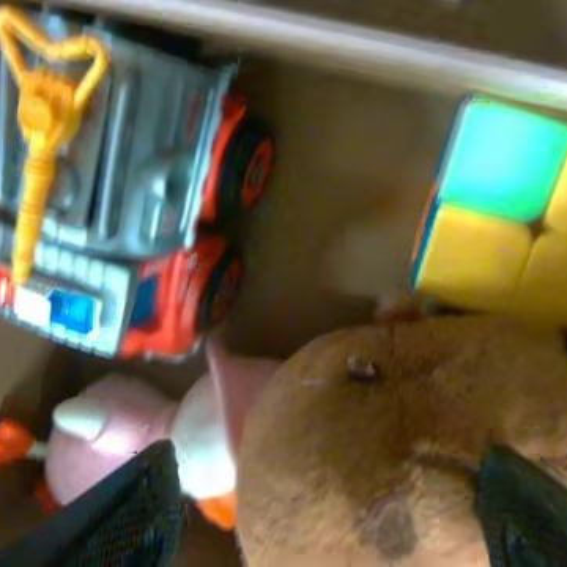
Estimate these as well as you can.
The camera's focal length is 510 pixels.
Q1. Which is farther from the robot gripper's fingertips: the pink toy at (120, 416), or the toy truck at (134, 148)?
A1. the pink toy

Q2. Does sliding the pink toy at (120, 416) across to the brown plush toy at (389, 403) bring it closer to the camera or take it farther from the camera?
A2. closer

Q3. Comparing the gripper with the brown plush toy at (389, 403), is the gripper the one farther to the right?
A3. no

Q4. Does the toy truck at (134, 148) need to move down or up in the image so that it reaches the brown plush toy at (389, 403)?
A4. down

